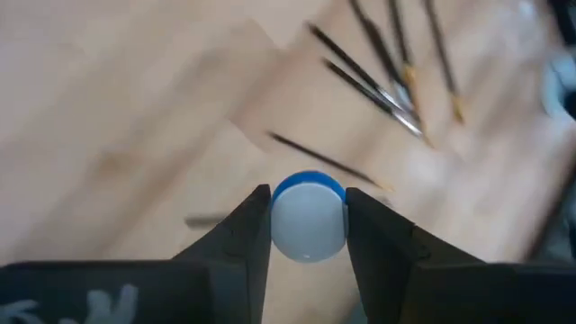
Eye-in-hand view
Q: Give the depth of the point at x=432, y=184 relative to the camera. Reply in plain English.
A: Looks like 36.9 cm.
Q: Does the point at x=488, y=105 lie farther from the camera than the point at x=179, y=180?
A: Yep.
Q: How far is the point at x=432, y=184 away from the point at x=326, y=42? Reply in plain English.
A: I'd say 22.4 cm.
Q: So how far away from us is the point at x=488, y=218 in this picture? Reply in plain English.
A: Somewhere near 43.2 cm.
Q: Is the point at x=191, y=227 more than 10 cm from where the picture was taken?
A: Yep.
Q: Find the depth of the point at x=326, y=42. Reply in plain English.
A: It's about 28.2 cm away.
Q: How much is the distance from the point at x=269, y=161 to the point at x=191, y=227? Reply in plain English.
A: About 8.8 cm apart.
